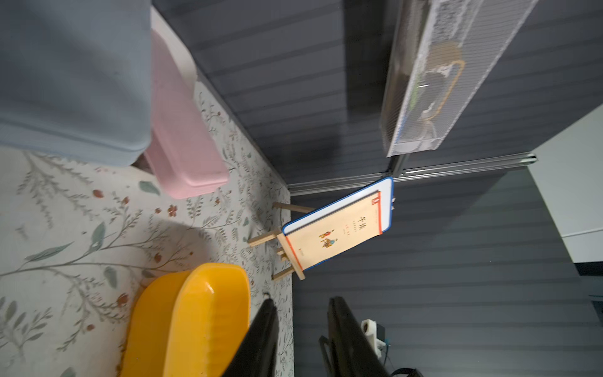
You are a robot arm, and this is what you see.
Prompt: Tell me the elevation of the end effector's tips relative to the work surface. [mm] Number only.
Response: 210

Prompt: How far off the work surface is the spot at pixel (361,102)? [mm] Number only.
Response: 296

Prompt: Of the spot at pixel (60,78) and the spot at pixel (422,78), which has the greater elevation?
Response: spot at pixel (422,78)

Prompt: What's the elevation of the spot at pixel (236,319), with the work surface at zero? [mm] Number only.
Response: 47

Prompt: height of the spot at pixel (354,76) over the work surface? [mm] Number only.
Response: 280

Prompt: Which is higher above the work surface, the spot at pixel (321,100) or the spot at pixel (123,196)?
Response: spot at pixel (321,100)

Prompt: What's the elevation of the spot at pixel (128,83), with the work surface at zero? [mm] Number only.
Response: 88

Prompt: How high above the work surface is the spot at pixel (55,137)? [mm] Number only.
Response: 81

